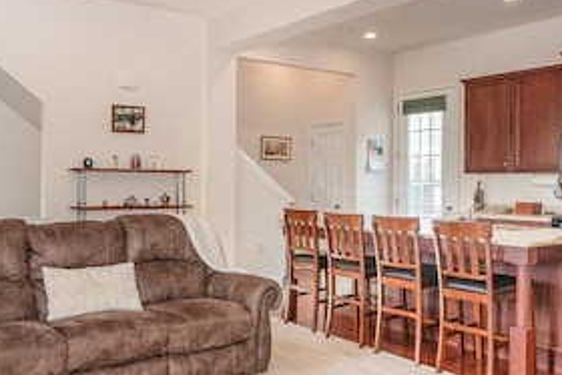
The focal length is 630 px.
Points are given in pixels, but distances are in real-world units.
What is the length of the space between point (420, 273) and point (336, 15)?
6.94ft

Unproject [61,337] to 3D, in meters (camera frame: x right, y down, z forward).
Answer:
(-1.13, 0.77, 3.14)

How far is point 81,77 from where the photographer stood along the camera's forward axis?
547 centimetres

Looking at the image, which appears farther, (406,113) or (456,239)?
(406,113)

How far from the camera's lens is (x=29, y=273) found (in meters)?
3.64

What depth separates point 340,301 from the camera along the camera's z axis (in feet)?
16.2

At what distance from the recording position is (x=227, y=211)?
247 inches

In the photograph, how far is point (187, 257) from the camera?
4.22m

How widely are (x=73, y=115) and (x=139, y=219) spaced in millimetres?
1737

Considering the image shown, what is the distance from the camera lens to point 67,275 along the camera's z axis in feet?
11.8

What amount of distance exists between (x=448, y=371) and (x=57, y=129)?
3.68 meters

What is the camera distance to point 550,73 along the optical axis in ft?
20.6

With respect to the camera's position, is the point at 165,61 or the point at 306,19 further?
the point at 165,61

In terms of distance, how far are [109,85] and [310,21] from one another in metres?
1.92

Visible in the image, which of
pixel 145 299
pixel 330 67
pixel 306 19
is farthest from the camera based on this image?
pixel 330 67

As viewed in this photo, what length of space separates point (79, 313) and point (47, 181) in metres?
2.15

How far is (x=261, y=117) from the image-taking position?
28.5 feet

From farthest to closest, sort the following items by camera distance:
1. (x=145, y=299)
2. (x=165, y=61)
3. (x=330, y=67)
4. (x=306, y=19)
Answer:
(x=330, y=67) → (x=165, y=61) → (x=306, y=19) → (x=145, y=299)

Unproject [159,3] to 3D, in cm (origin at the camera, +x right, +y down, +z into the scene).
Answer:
(-113, -170, 573)

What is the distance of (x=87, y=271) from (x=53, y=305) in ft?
1.00

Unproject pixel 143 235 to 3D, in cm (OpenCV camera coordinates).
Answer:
(-92, 32, 410)

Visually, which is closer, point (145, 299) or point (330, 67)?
point (145, 299)

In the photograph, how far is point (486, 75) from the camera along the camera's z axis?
23.2 ft
